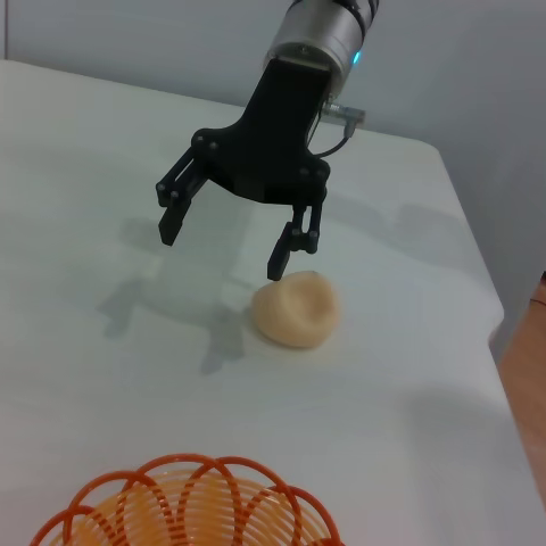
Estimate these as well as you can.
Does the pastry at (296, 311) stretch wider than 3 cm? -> yes
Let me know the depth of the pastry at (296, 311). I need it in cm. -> approx. 48.6 cm
